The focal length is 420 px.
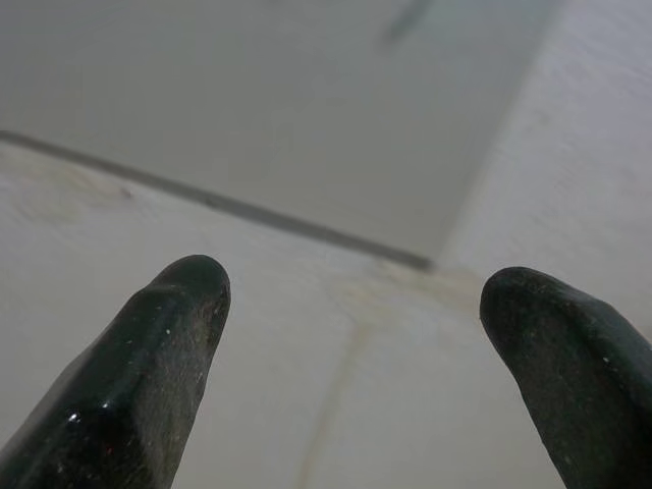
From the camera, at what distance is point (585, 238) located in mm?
261

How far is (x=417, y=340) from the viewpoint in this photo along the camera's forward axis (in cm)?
30.2

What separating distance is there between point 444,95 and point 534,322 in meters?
0.174

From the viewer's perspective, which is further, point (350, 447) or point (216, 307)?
point (350, 447)

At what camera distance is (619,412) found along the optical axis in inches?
2.35

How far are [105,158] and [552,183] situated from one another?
0.269 m

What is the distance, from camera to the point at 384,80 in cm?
22.1

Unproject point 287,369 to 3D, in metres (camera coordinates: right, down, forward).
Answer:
(-0.032, 0.097, 0.319)

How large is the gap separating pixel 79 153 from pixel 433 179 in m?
0.213

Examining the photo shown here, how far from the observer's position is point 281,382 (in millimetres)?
324

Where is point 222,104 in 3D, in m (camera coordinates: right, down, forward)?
(-0.060, -0.077, 0.230)

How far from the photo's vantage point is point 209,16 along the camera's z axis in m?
0.210

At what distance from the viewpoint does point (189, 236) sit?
0.888ft

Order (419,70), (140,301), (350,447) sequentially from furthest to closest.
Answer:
(350,447) → (419,70) → (140,301)

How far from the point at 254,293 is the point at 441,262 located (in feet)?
0.425

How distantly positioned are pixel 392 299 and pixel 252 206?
114 mm

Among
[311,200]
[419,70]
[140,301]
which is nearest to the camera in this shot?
[140,301]

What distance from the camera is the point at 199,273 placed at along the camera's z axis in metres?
0.089

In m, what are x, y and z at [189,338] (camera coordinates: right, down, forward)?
(-0.025, 0.017, 0.075)

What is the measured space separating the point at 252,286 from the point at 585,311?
0.777 ft

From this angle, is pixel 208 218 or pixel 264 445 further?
pixel 264 445

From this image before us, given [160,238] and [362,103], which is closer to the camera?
[362,103]

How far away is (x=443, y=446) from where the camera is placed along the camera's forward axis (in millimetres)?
348
